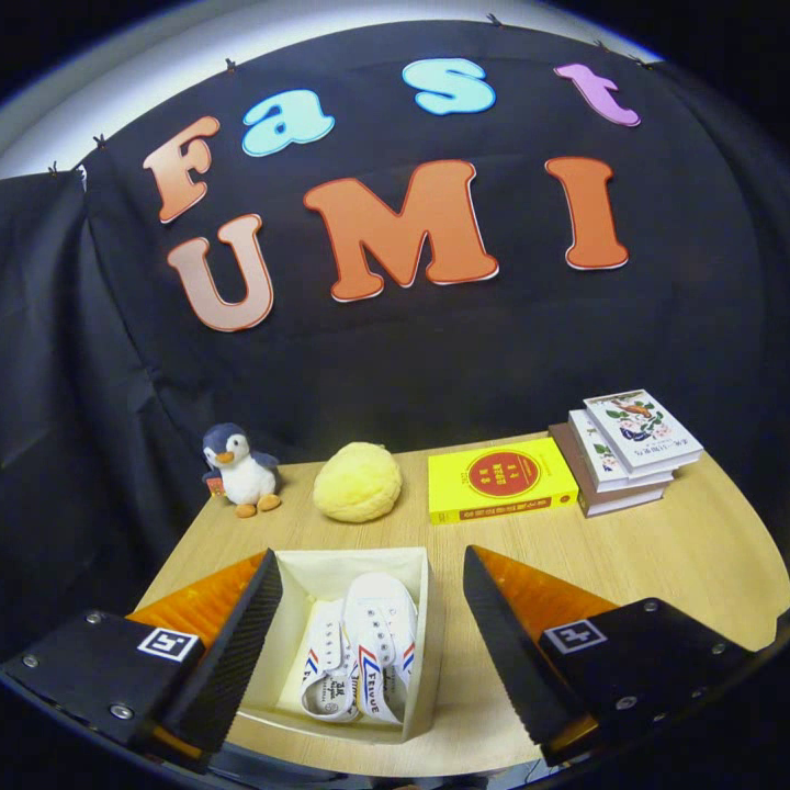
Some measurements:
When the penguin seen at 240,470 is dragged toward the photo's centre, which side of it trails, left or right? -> left
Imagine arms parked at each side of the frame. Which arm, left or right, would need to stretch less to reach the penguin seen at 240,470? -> left
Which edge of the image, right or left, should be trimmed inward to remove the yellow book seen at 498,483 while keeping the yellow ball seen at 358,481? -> right
